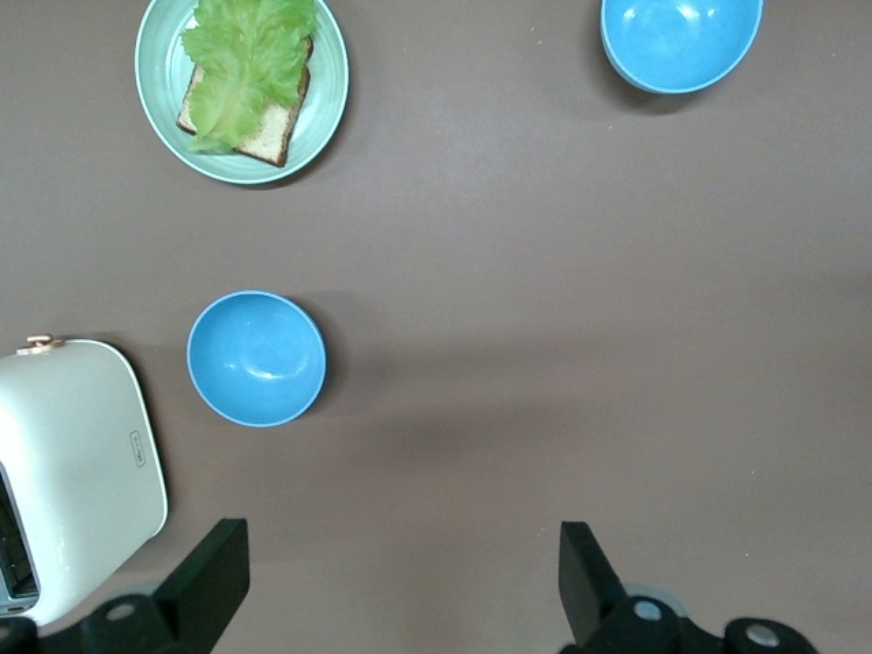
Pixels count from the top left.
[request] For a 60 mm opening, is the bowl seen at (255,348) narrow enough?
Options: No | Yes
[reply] No
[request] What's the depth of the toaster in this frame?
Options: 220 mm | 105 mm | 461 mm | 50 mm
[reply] 461 mm
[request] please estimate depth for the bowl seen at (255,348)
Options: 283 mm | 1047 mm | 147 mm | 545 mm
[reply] 545 mm
